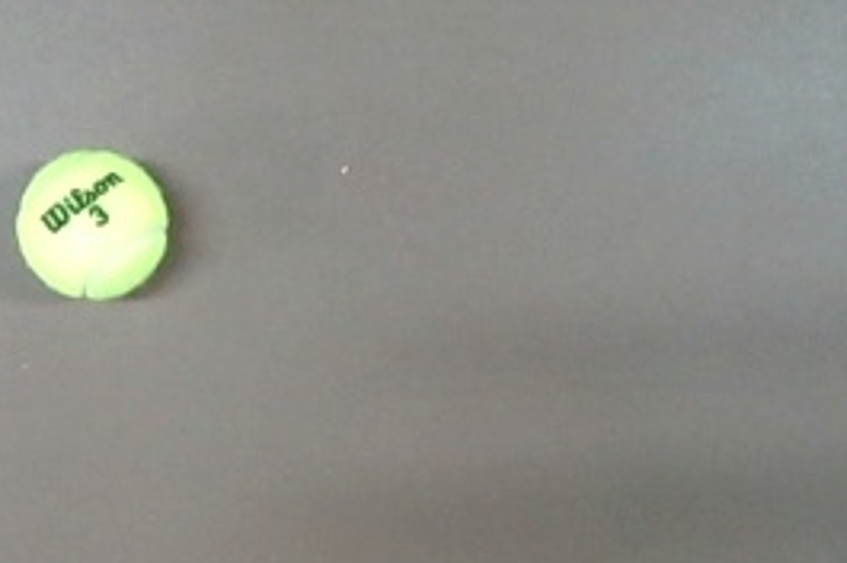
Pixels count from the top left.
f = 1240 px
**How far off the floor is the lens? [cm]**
61.2

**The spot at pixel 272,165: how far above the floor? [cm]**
0.0

